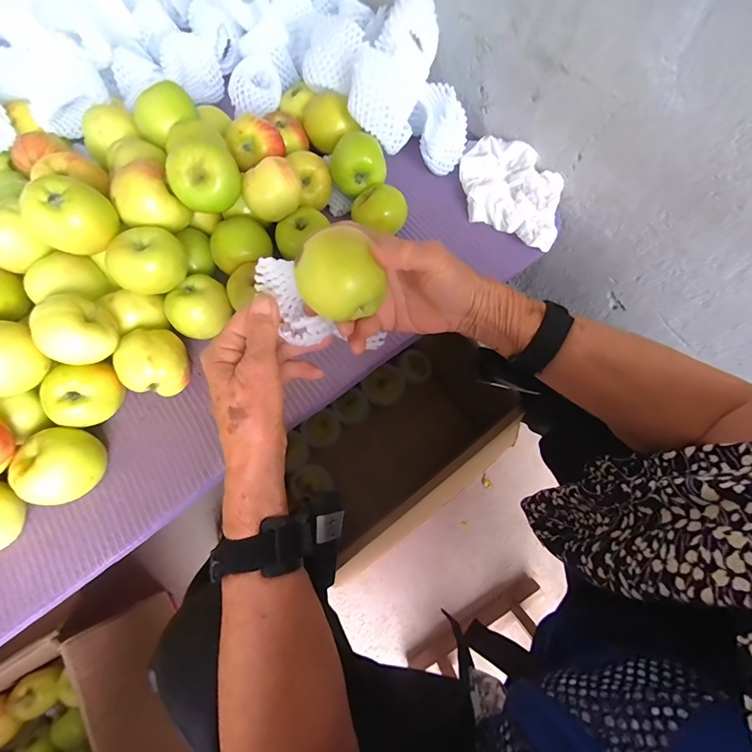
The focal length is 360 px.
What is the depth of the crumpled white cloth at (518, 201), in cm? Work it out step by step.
Opposite edges: (525, 142), (525, 244)
Actual size ≈ 12.3 cm
Size in the image = 244 − 142 = 102 px
Distance from the camera = focal length × actual size / size in the image = 360 × 12.3 / 102 = 43.4 cm
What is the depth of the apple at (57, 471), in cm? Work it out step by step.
Opposite edges: (8, 469), (107, 468)
Actual size ≈ 9.0 cm
Size in the image = √((107 − 8)² + (469 − 468)²) = 99 px
Distance from the camera = focal length × actual size / size in the image = 360 × 9.0 / 99 = 32.7 cm
